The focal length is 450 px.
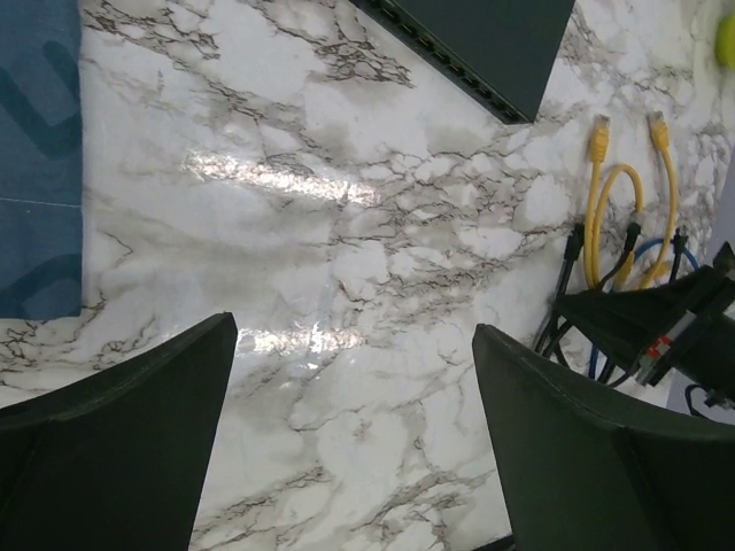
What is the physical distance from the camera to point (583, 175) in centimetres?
41.0

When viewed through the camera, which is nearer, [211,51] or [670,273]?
[211,51]

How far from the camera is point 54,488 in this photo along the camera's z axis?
0.216 feet

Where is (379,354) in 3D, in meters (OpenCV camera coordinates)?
(0.006, 0.050, 0.311)

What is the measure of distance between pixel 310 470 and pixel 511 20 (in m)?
0.321

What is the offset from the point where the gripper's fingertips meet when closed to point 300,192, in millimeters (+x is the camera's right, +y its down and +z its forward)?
(-33, -69, 106)

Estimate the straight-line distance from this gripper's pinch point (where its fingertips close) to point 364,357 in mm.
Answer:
159

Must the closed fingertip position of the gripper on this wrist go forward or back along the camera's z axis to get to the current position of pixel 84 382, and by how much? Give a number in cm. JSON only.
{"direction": "back", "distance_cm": 5.7}

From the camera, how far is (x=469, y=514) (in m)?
0.409

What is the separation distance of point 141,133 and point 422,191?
6.78 inches

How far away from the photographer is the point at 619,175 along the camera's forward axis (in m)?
0.446

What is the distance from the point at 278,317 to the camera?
0.861ft

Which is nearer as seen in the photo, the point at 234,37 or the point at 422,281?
the point at 234,37

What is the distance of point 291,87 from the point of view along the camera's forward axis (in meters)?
0.240

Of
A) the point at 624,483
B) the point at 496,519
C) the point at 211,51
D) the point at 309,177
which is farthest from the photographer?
the point at 496,519

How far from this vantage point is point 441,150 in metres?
0.308

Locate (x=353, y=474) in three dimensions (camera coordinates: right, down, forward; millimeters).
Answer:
(-12, 138, 319)

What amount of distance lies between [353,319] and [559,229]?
226mm

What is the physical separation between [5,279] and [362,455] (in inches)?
9.26

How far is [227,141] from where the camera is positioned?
22.7 cm

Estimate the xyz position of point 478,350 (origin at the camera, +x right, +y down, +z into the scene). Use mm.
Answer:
(35, 23, 146)

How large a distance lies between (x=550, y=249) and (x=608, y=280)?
0.086m

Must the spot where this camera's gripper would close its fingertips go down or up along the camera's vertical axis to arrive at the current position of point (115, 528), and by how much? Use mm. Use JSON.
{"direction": "down", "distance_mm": 27}

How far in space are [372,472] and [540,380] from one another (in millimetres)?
267

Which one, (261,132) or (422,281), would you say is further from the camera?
(422,281)

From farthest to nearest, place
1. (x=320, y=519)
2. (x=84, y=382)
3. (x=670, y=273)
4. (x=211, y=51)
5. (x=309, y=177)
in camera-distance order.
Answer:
(x=670, y=273) → (x=320, y=519) → (x=309, y=177) → (x=211, y=51) → (x=84, y=382)

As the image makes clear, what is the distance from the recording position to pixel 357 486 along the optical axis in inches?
12.74
